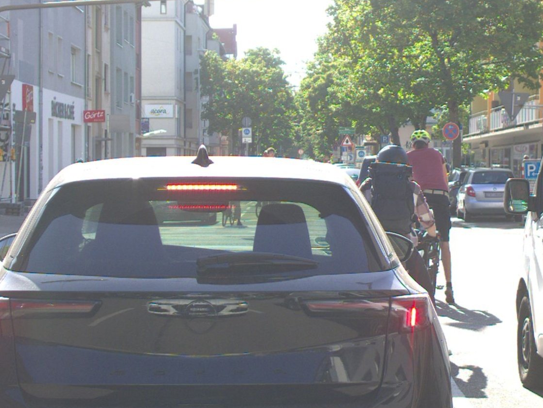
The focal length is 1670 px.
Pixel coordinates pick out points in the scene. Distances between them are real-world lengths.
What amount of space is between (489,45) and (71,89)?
46.6 feet

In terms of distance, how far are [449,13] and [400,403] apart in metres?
48.8

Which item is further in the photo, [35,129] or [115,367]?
[35,129]

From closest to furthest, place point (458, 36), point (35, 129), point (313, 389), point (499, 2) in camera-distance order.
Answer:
point (313, 389), point (35, 129), point (499, 2), point (458, 36)

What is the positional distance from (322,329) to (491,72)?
53.7 m

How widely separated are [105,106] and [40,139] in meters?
20.1

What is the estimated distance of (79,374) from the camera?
5535 millimetres

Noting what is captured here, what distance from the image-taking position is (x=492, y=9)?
173ft

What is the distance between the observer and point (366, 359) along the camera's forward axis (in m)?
5.64

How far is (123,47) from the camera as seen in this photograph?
2886 inches

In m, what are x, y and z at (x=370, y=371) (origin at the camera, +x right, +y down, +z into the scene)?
(0.33, 0.55, 5.53)

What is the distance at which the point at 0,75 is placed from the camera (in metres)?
40.9

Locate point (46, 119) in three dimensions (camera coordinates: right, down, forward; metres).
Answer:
(-6.34, -2.37, 47.14)

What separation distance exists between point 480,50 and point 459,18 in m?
3.10

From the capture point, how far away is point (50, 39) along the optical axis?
5189cm

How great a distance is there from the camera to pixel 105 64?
221 ft

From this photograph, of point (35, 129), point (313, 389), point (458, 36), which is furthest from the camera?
point (458, 36)

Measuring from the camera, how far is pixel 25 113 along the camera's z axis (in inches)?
1883

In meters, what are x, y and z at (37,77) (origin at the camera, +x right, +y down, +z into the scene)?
(-6.97, -3.74, 49.75)

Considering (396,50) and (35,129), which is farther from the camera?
(396,50)

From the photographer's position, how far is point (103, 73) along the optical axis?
221 feet

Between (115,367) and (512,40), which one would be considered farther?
(512,40)

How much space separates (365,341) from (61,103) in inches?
1942
